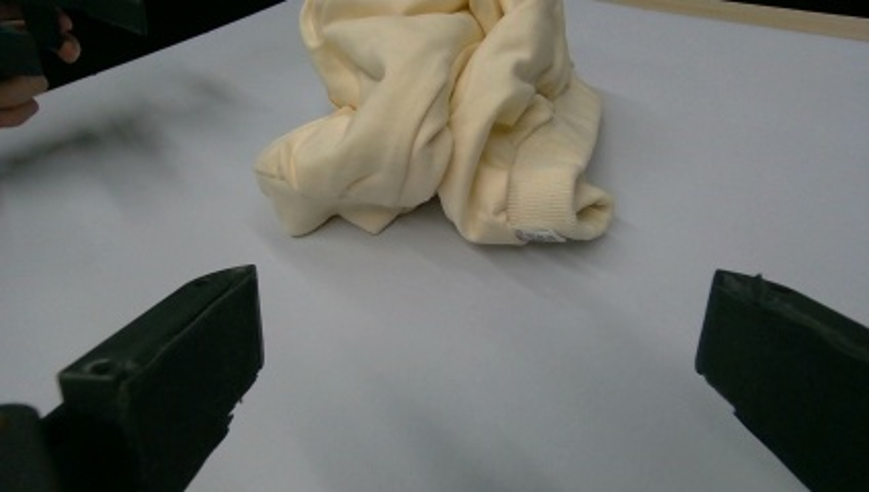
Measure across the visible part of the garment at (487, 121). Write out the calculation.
Real size ≈ 14.8 cm
Opposite edges: (314, 121), (597, 121)
Size in pixels = 597 − 314 = 283 px
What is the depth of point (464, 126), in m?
0.18
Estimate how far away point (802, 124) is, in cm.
24.3
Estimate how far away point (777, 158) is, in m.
0.23
